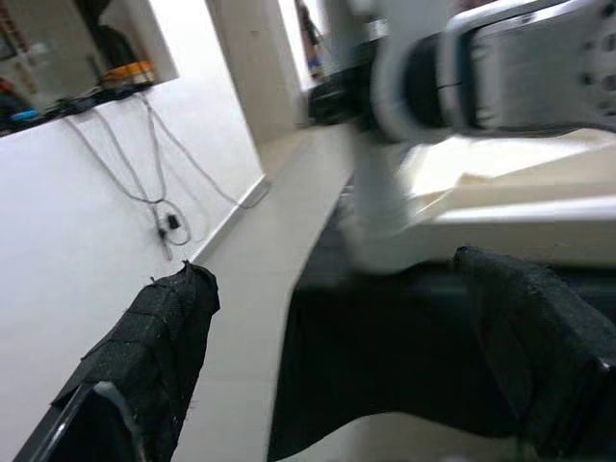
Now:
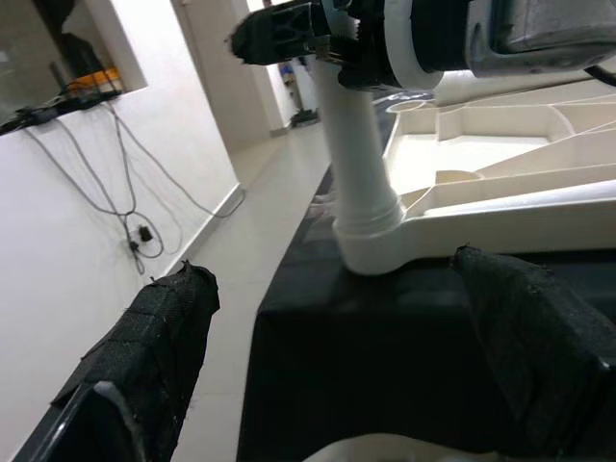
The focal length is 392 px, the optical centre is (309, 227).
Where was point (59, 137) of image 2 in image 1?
[95, 126]
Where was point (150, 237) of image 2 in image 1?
[178, 225]
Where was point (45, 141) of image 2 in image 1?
[83, 130]
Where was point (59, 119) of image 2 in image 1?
[95, 109]
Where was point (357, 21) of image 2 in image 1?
moved
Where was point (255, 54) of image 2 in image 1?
moved
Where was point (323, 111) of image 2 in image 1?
moved
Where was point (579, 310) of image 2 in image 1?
on the gripper
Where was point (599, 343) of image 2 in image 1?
on the gripper
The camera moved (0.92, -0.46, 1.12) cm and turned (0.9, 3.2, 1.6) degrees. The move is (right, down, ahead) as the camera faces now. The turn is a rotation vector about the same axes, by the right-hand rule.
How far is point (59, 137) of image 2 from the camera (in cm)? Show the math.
Match in image 1: (95, 126)
Lens distortion: small
With the camera's turn undone = (95, 126) rotated by (-0.9, -3.2, -1.6) degrees = (64, 136)
Disparity in x = 64 - 59 = 5 px, too small to triangulate
Depth by eye ≈ 119.5 cm
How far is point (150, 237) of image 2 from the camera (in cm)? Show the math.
Match in image 1: (178, 225)
Lens distortion: small
With the camera's turn undone = (178, 225) rotated by (-0.9, -3.2, -1.6) degrees = (153, 235)
Disparity in x = 153 - 150 = 3 px, too small to triangulate
Depth by eye ≈ 148.7 cm
